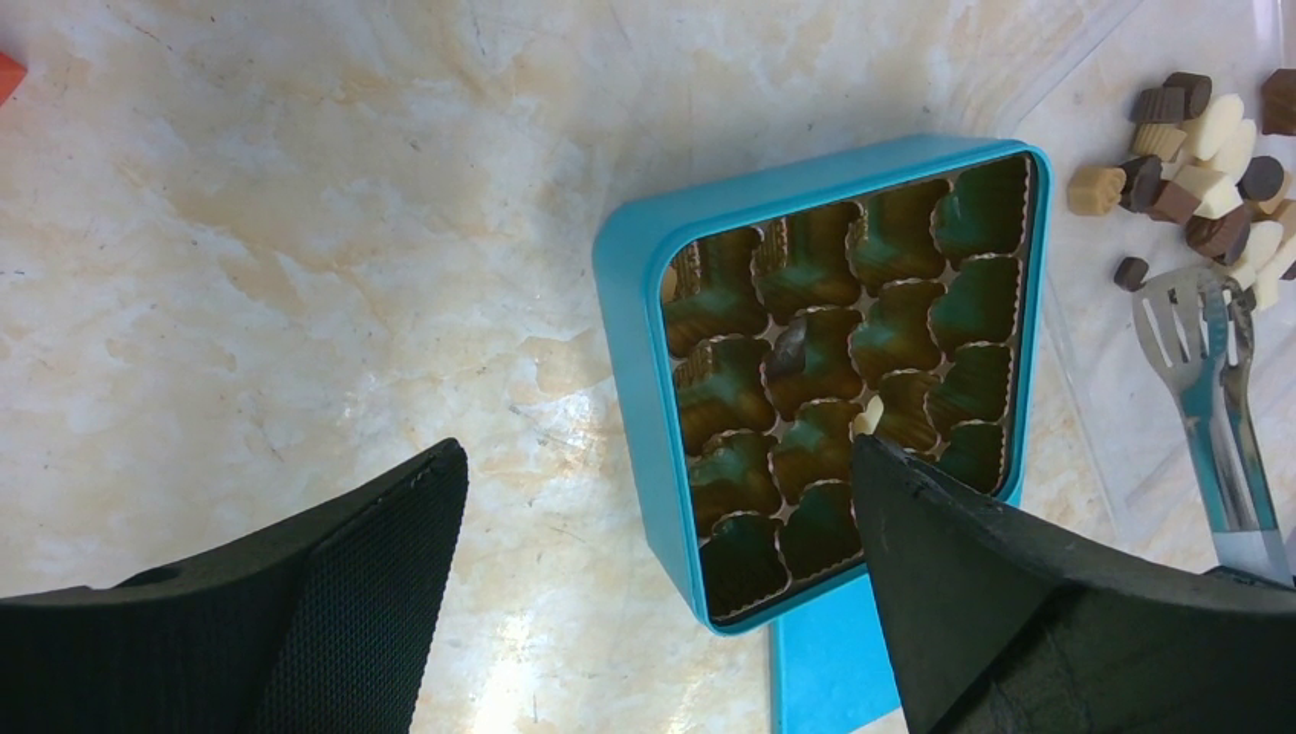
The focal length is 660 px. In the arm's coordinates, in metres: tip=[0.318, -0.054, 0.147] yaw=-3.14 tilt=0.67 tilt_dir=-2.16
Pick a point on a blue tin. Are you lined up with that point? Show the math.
Blue tin: at (635, 306)
Going straight down, the gripper lands at: (524, 319)
Gap right in the image ~ 0.029 m
Gap up in the image ~ 0.012 m
Image right, in the arm's axes = (cos(yaw), sin(yaw)) = (cos(-3.14), sin(-3.14)) = (-1.000, -0.002)
Image up, in the arm's axes = (-sin(yaw), cos(yaw)) = (0.002, -1.000)
Move = gap right * image right + gap up * image up = 0.029 * (-1.000, -0.002) + 0.012 * (0.002, -1.000) = (-0.029, -0.012) m
Target = tip + move = (0.318, -0.054) + (-0.029, -0.012) = (0.289, -0.066) m
Distance to move = sqrt((-0.029)**2 + (-0.012)**2) = 0.031 m
Lined up (within 0.02 m)? 0.031 >= 0.02, so no
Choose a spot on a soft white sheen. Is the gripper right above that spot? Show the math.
Soft white sheen: at (558, 416)
Going straight down, the gripper lands at: (524, 319)
Gap right in the image ~ 0.013 m
Gap up in the image ~ -0.045 m
Image right, in the arm's axes = (cos(yaw), sin(yaw)) = (cos(-3.14), sin(-3.14)) = (-1.000, -0.002)
Image up, in the arm's axes = (-sin(yaw), cos(yaw)) = (0.002, -1.000)
Move = gap right * image right + gap up * image up = 0.013 * (-1.000, -0.002) + (-0.045) * (0.002, -1.000) = (-0.013, 0.045) m
Target = tip + move = (0.318, -0.054) + (-0.013, 0.045) = (0.305, -0.009) m
Distance to move = sqrt((-0.013)**2 + 0.045**2) = 0.047 m
Lined up (within 0.02 m)? 0.047 >= 0.02, so no
